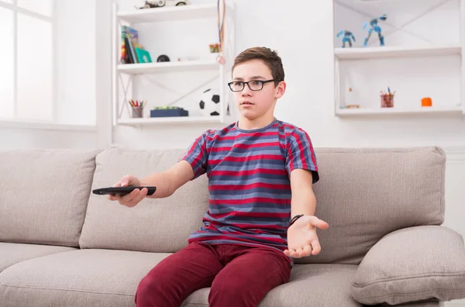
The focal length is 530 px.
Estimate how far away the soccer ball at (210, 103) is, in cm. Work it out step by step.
Edge pixels: (209, 88), (209, 115)
True size ≈ 16.9 cm
Apparent size = 115 - 88 = 27 px
Distance from the camera = focal length * true size / apparent size = 530 * 16.9 / 27 = 331.7 cm
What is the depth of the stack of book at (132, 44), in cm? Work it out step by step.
Edge pixels: (126, 26), (126, 64)
True size ≈ 24.6 cm
Apparent size = 64 - 26 = 38 px
Distance from the camera = focal length * true size / apparent size = 530 * 24.6 / 38 = 343.1 cm
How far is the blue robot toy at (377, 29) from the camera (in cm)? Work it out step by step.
Edge pixels: (382, 14), (382, 46)
True size ≈ 17.8 cm
Apparent size = 46 - 14 = 32 px
Distance from the camera = focal length * true size / apparent size = 530 * 17.8 / 32 = 294.8 cm
